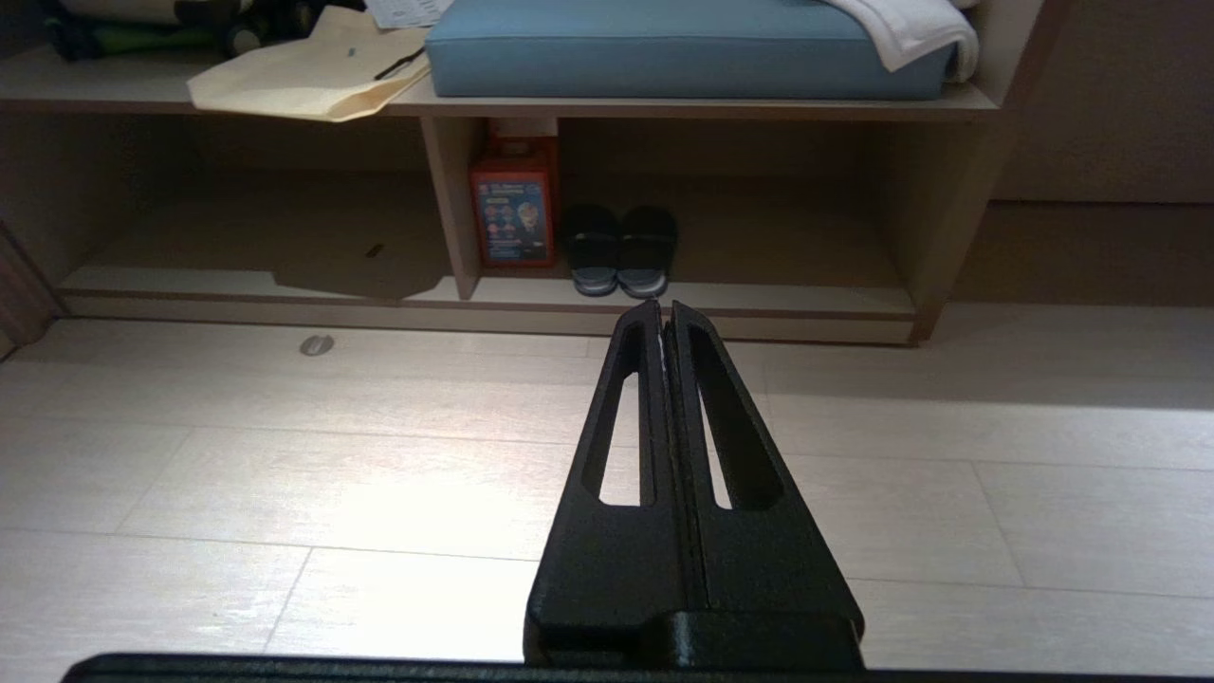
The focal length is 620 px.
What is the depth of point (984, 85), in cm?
85.3
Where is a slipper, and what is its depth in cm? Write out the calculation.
Position in the image: (651, 230)
Opposite edges: (620, 249), (673, 255)
Apparent size = sqrt((673 - 620)^2 + (255 - 249)^2) = 53 px
Real size ≈ 10.1 cm
Depth = focal length * real size / apparent size = 620 * 10.1 / 53 = 118.2 cm
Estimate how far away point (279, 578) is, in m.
0.791
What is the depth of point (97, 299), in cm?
115.3
